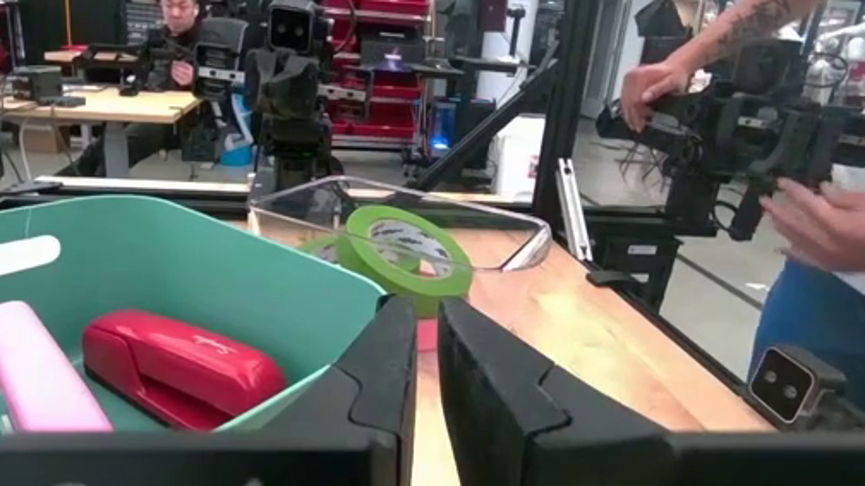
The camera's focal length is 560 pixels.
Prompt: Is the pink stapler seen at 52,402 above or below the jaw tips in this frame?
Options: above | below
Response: below

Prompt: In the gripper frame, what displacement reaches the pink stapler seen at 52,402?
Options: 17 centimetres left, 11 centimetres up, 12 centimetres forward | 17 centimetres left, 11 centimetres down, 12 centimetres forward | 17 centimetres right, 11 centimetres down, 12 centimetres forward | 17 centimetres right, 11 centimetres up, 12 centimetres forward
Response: 17 centimetres left, 11 centimetres down, 12 centimetres forward

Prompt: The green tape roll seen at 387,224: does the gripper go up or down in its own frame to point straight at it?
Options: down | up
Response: down

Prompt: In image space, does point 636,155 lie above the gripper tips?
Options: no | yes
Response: yes

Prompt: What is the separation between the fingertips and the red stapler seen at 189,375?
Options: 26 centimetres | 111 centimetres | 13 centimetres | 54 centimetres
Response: 26 centimetres

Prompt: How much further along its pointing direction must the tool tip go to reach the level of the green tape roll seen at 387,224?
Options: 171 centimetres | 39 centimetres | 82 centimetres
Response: 39 centimetres

